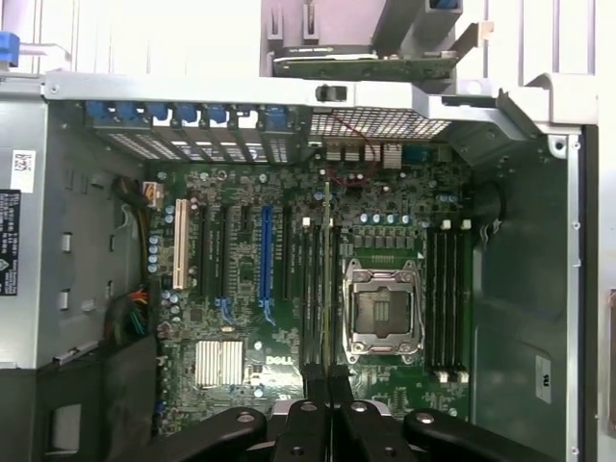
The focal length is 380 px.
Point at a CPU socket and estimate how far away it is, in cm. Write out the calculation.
Position in the image: (383, 313)
Opposite edges: (383, 354), (384, 269)
Span in pixels = sqrt((384 - 383)^2 + (354 - 269)^2) = 85 px
Physical span ≈ 8.3 cm
Depth = focal length * physical span / span in pixels = 380 * 8.3 / 85 = 37.1 cm
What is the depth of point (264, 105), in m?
0.267
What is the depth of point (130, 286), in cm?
34.7
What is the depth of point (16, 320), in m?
0.225
